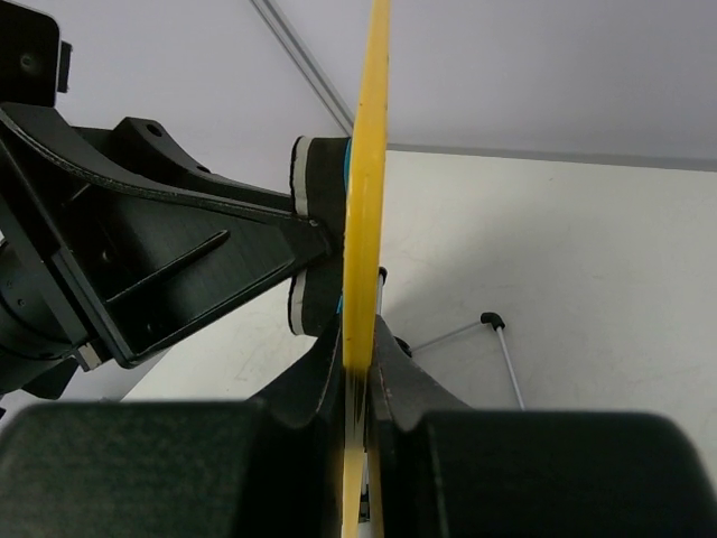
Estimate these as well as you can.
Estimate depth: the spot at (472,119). 24.4 inches.
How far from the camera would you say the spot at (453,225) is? 21.8 inches.
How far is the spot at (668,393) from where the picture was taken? 11.6 inches.
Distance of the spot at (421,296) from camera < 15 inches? No.
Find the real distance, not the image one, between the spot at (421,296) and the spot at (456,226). 4.3 inches.
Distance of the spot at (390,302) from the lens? 20.8 inches.
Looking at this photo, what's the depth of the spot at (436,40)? 21.8 inches.
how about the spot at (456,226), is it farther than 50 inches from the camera No.
